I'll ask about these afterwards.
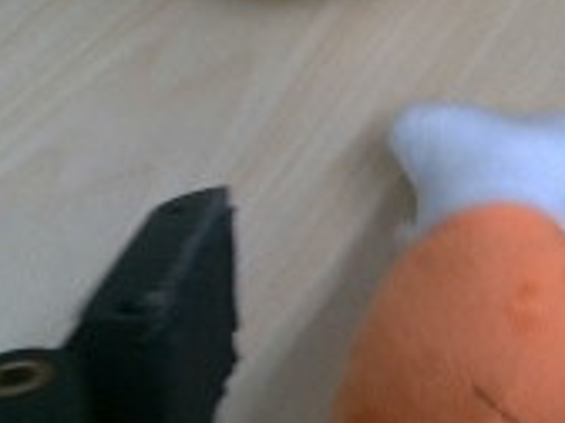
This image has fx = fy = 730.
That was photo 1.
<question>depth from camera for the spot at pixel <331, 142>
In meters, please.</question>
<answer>It's 0.192 metres away.</answer>
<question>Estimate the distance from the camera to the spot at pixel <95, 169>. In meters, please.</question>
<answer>The spot at pixel <95, 169> sits about 0.187 metres away.</answer>
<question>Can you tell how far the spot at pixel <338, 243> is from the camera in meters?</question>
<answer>That's 0.182 metres.</answer>
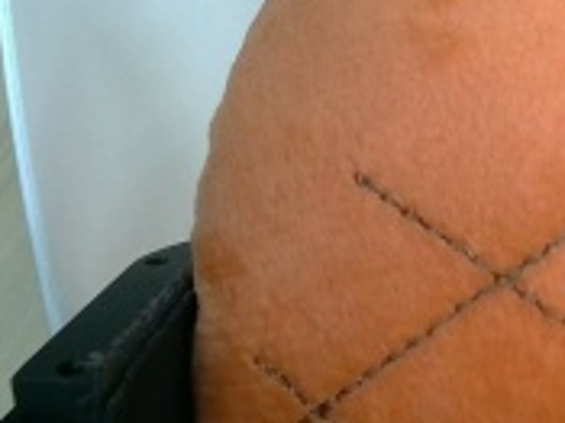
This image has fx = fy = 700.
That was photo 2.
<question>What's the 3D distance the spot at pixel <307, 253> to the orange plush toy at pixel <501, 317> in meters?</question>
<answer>Approximately 0.019 metres.</answer>
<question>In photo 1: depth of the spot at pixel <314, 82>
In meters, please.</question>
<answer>It's about 0.199 metres away.</answer>
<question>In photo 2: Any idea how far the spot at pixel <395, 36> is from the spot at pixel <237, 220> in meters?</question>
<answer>Around 0.024 metres.</answer>
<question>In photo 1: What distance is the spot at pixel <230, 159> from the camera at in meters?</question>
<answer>0.189 metres or so.</answer>
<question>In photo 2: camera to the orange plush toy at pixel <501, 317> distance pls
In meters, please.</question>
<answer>That's 0.060 metres.</answer>
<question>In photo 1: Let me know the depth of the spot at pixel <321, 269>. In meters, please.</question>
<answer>I'd say 0.180 metres.</answer>
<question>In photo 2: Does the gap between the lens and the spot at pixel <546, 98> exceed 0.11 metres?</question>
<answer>no</answer>
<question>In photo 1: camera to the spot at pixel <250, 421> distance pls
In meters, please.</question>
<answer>The spot at pixel <250, 421> sits about 0.166 metres away.</answer>
